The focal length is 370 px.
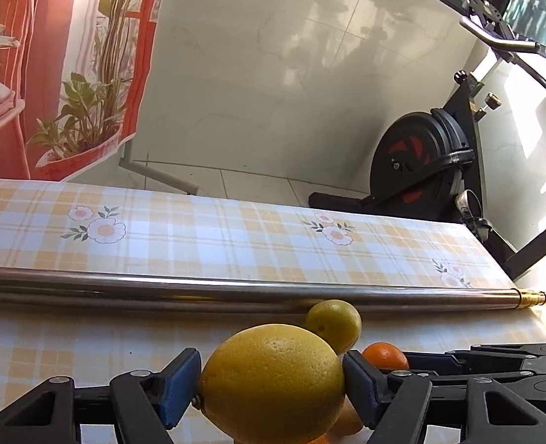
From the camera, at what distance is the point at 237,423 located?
11.5cm

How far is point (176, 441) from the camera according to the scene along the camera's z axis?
19.8 centimetres

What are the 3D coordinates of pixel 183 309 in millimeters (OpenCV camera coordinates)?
(-69, 67, 274)

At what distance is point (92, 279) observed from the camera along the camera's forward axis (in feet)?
0.809

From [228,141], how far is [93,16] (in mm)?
775

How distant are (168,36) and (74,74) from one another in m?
0.464

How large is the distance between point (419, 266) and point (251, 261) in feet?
0.756

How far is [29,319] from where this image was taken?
227mm

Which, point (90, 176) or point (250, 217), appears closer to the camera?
point (250, 217)

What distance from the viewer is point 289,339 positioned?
127 mm

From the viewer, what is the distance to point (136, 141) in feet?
4.169

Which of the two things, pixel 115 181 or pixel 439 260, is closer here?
pixel 439 260

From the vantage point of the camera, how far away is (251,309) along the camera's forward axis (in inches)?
11.55

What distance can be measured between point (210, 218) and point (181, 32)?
96.2 cm

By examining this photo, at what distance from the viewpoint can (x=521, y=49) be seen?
0.675 m

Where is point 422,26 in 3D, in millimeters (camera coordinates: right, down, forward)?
(609, -827, 1286)

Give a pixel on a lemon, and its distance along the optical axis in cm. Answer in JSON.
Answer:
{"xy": [272, 384], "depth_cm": 11.5}

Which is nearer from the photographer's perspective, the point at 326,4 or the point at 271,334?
the point at 271,334
